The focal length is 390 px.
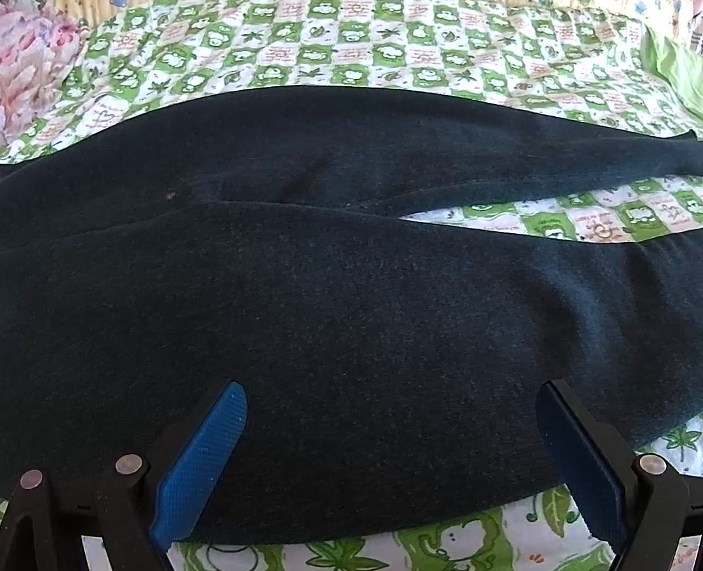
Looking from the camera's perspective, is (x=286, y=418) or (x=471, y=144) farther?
(x=471, y=144)

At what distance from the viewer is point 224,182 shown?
224mm

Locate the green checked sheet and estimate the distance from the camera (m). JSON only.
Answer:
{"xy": [374, 564], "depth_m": 0.111}

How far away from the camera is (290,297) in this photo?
0.559 ft

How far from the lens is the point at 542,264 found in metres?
0.194

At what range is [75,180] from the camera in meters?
0.230

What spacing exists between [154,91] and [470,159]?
318 millimetres

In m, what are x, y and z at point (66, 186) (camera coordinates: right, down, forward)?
(-0.213, -0.069, 0.228)

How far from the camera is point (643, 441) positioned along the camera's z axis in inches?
5.07

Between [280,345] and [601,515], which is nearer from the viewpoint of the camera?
[601,515]

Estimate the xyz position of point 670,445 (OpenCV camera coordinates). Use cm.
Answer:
(14.7, 7.8, 12.8)

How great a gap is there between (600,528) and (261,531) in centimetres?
10.5

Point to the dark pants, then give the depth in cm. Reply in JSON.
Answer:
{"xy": [297, 292], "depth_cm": 17.3}

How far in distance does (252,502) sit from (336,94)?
0.892 ft

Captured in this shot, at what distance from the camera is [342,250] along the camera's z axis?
0.617ft

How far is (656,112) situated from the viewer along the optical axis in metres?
0.363

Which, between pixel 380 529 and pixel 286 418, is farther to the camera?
pixel 286 418

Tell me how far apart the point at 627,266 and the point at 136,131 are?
345 millimetres

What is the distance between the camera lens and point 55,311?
167mm
